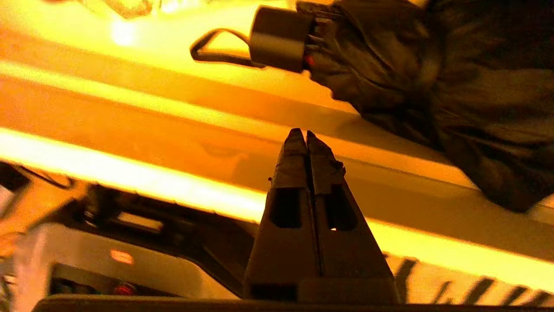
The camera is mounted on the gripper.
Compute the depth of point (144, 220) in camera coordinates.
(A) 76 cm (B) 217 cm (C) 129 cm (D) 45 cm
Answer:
D
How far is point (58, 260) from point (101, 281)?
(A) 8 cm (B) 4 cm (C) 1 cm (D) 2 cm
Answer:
A
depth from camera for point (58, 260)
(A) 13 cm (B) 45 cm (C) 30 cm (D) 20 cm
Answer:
B
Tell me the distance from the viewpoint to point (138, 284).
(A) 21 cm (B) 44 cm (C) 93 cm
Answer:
B
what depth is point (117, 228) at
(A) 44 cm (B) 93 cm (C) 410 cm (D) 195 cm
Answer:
A
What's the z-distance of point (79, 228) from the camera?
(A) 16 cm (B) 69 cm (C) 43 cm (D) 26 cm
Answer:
C
